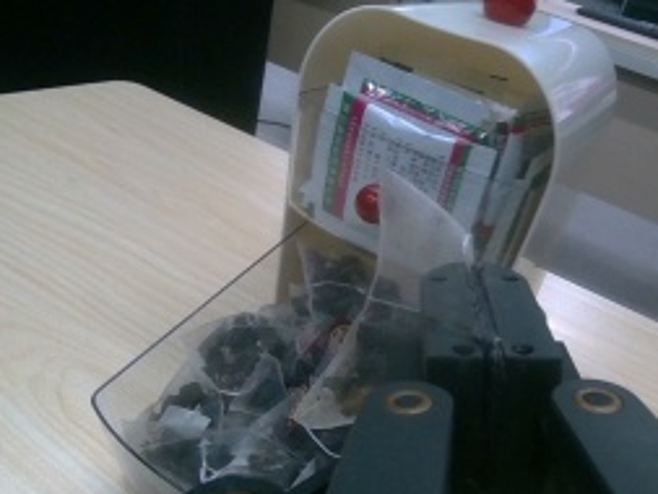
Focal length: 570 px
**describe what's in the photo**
A dark gripper is holding a translucent mesh bag in front of a cream container with printed sachets in its upper part and more mesh bags in an open clear bin below.

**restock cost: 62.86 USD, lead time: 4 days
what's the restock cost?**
62.86 USD

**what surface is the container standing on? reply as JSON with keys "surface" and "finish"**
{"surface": "table", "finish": "light wood grain"}

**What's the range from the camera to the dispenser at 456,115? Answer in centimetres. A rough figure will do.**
25 centimetres

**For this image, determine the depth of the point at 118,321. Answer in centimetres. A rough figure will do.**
37 centimetres

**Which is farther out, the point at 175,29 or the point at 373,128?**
The point at 175,29

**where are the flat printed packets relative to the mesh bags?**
The printed packets are in the upper compartment of the cream container, above the mesh bags.

